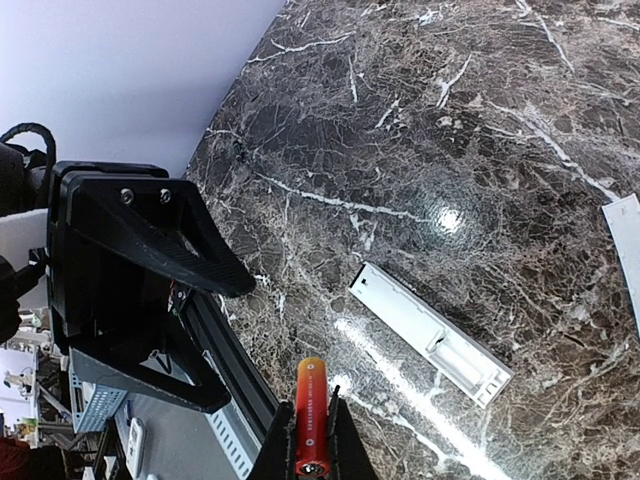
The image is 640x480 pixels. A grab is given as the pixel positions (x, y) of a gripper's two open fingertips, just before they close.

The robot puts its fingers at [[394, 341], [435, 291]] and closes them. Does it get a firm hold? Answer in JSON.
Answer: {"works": true}

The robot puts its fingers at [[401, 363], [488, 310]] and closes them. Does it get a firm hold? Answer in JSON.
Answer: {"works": true}

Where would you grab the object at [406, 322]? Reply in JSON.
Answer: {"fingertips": [[411, 354], [449, 301]]}

